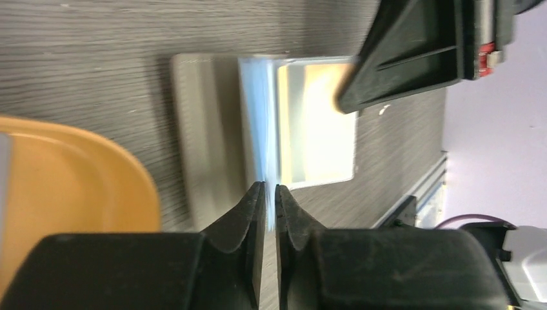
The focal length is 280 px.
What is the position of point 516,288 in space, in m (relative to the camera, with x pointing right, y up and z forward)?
(0.248, -0.134, 0.282)

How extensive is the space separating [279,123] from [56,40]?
125 millimetres

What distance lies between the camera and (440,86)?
0.191 metres

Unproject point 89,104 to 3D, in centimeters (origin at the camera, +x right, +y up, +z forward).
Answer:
(-8.3, 2.3, 12.5)

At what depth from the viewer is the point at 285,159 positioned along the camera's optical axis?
20.4 centimetres

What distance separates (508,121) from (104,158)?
0.649 meters

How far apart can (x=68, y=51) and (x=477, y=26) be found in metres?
0.214

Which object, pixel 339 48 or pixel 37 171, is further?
pixel 339 48

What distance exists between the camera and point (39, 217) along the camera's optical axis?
11.6 centimetres

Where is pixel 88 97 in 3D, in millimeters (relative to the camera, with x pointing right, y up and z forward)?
(-83, 27, 124)

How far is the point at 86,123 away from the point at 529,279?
0.390 m

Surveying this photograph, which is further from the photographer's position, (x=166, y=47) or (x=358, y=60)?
(x=358, y=60)

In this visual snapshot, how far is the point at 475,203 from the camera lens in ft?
1.987

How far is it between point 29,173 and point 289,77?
0.483 ft

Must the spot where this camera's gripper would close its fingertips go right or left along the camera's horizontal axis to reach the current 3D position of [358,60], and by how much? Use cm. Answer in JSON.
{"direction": "right", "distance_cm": 6.2}

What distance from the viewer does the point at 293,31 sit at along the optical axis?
21.1 cm

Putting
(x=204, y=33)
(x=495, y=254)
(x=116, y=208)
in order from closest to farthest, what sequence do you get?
(x=116, y=208) → (x=204, y=33) → (x=495, y=254)

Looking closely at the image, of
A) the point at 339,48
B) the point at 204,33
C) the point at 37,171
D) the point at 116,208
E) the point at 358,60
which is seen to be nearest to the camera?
the point at 37,171

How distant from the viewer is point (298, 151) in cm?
20.8

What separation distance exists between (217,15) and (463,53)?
15.6 cm

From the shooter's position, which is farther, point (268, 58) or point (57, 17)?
point (268, 58)

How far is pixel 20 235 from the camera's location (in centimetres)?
11.3

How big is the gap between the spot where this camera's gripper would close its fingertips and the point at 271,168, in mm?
39

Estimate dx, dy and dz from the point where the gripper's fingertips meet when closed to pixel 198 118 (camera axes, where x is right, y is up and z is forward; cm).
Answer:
(-4.1, 4.0, 1.3)

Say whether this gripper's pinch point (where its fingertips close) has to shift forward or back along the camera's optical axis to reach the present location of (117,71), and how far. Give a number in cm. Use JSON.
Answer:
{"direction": "back", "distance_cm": 1.9}

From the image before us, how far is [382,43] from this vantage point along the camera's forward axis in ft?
0.588

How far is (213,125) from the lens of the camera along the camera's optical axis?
170 mm
